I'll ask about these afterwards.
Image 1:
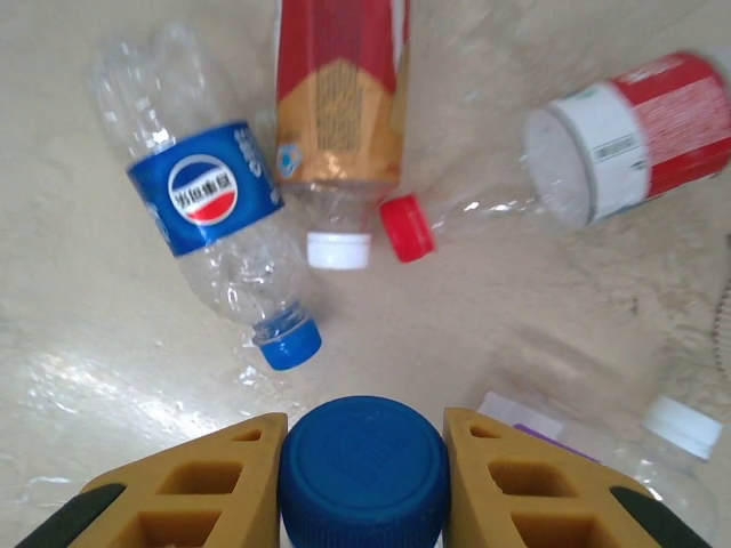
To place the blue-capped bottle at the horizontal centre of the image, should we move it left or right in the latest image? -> right
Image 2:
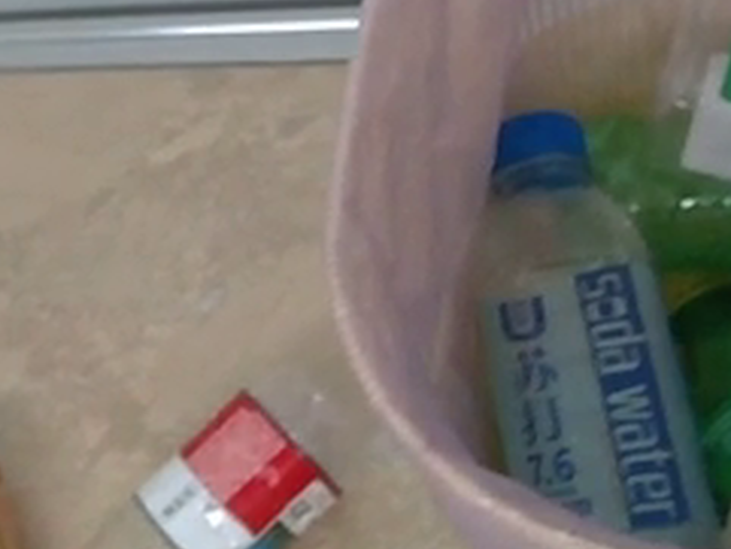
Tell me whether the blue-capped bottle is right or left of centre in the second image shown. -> right
